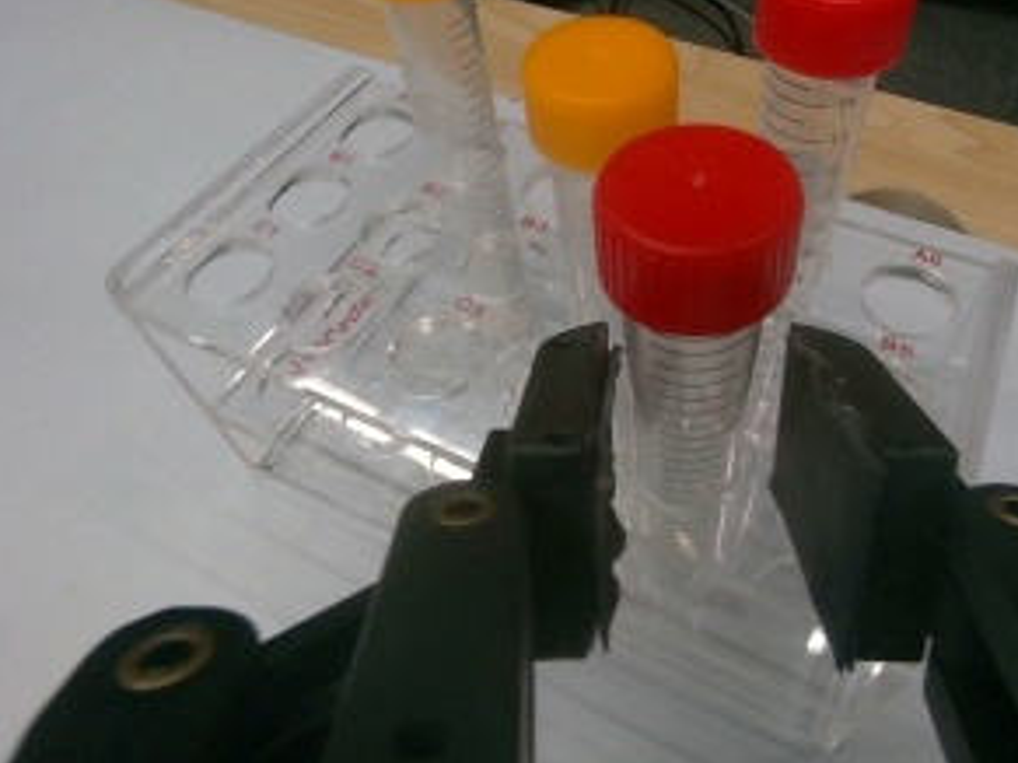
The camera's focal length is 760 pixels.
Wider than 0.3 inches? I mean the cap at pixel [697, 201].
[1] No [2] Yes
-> [2] Yes
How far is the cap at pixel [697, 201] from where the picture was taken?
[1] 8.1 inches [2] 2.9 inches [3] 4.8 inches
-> [2] 2.9 inches
